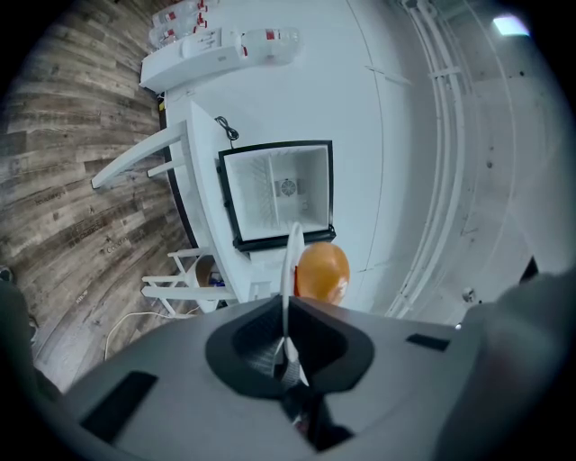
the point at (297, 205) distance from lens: 31.3 inches
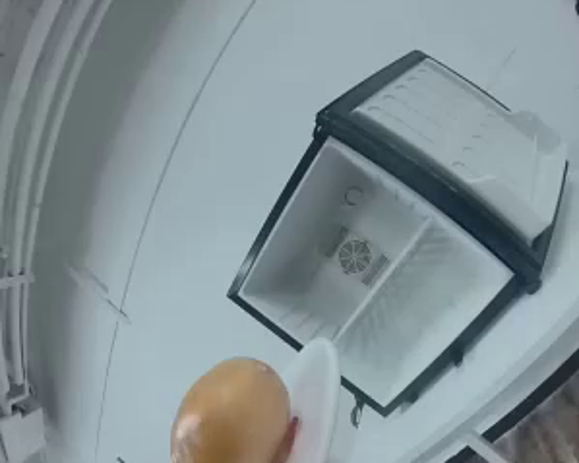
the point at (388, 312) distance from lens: 28.2 inches
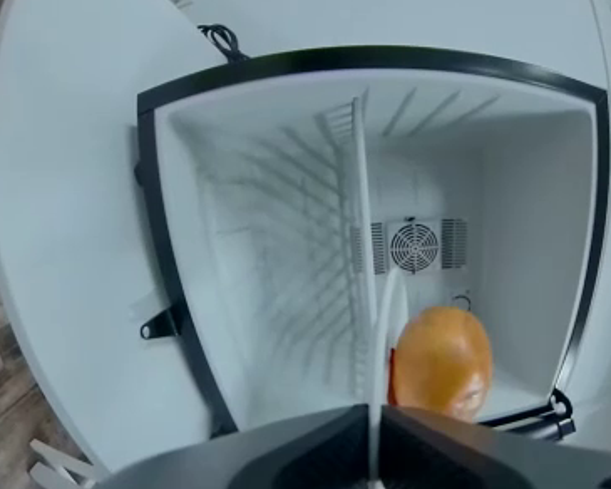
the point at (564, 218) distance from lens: 7.4 inches
